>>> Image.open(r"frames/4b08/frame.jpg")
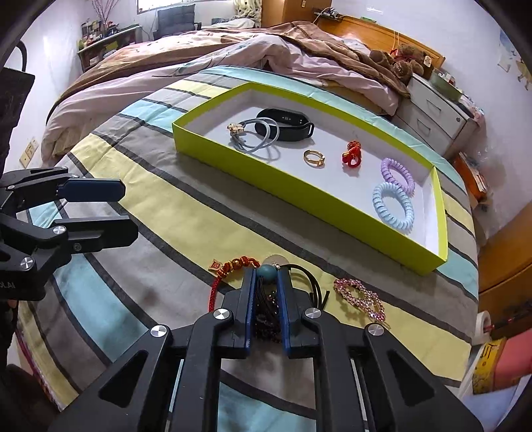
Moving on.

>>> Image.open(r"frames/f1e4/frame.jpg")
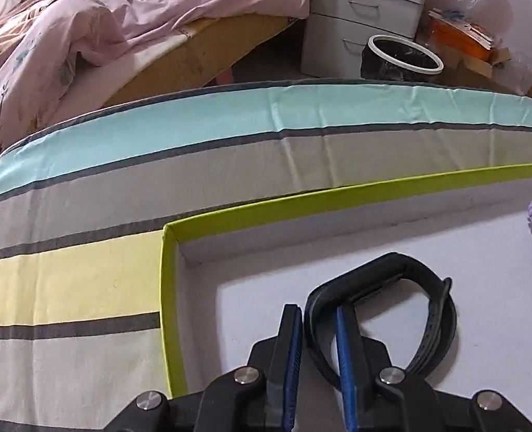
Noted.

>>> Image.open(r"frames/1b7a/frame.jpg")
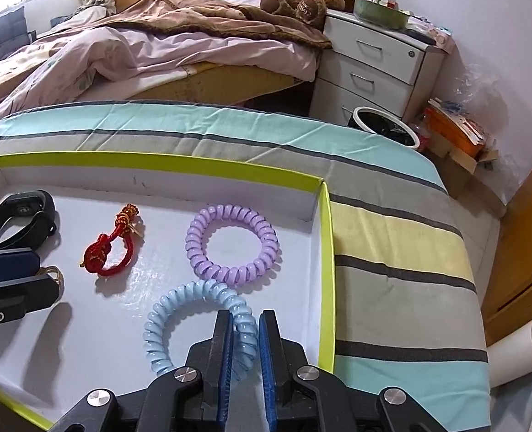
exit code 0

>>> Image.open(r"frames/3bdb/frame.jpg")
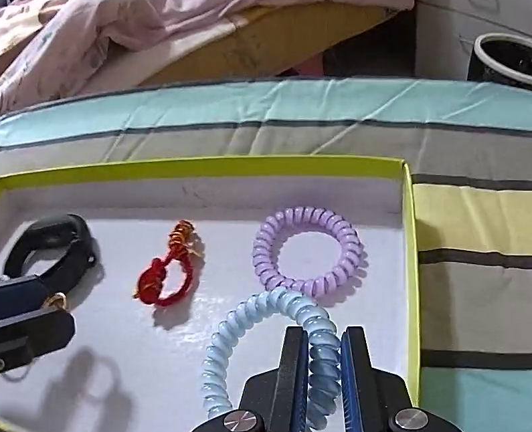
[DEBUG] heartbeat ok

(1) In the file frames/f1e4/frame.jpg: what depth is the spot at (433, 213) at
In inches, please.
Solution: 6.1 in or so.
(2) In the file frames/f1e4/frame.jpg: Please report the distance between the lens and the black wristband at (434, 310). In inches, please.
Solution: 4.5 in.
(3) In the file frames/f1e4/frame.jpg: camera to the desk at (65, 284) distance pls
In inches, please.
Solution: About 5.6 in.
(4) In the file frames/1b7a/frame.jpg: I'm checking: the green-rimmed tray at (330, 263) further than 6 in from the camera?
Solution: No
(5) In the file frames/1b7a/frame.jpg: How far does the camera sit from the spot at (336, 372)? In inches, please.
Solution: 4.6 in.
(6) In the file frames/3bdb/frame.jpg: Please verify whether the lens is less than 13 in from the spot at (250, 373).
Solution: Yes
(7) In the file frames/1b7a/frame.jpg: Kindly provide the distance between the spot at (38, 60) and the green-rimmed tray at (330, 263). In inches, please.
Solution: They're about 51.1 in apart.
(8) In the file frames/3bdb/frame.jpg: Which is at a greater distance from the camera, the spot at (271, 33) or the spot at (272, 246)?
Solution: Looks like the spot at (271, 33).
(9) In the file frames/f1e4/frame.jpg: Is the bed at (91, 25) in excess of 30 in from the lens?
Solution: No
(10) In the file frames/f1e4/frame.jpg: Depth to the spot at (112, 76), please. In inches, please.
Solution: Maybe 19.9 in.
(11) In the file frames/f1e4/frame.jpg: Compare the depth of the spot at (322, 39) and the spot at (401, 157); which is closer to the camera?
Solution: The spot at (401, 157) is the nearer one.
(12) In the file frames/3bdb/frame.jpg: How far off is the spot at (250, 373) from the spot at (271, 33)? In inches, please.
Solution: It's about 32.4 in.
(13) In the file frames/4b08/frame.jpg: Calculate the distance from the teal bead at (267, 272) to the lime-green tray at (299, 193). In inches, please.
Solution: That's roughly 2.6 in.
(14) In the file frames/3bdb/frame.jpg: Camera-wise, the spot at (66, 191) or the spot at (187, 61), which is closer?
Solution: The spot at (66, 191) is closer.
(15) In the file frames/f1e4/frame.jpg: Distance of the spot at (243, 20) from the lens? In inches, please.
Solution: I'd estimate 29.0 in.
